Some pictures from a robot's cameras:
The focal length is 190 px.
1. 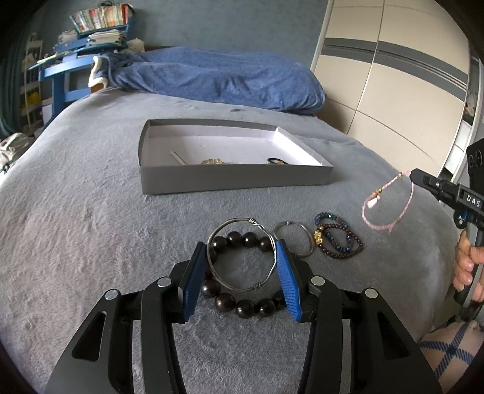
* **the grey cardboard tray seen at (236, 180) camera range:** 0.222m
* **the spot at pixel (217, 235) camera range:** 0.171m
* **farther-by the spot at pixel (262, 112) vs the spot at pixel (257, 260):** 0.625m
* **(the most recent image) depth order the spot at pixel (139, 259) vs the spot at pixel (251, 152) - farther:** The spot at pixel (251, 152)
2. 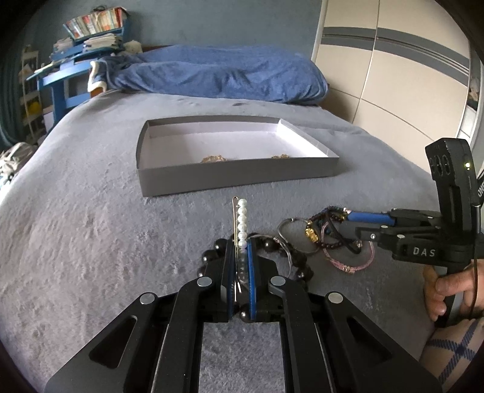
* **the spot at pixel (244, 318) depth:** 0.102m
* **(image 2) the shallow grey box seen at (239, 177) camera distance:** 0.215m
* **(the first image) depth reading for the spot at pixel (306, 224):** 0.210m
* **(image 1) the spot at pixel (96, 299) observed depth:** 0.087m
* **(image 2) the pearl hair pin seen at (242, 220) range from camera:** 0.121m
